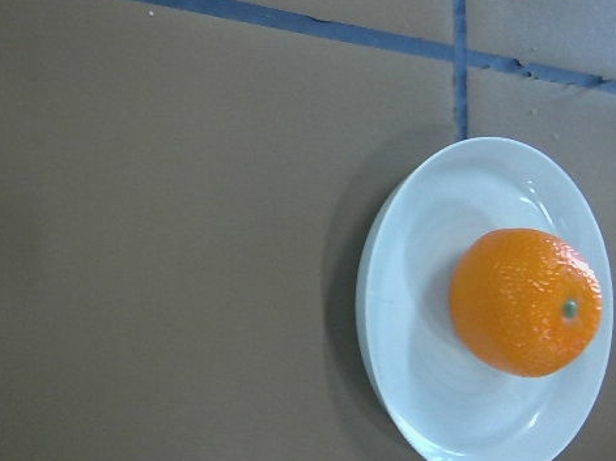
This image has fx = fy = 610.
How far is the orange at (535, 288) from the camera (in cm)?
32.6
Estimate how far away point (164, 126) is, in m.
0.278
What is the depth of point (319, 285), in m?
0.309
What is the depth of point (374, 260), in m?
0.316
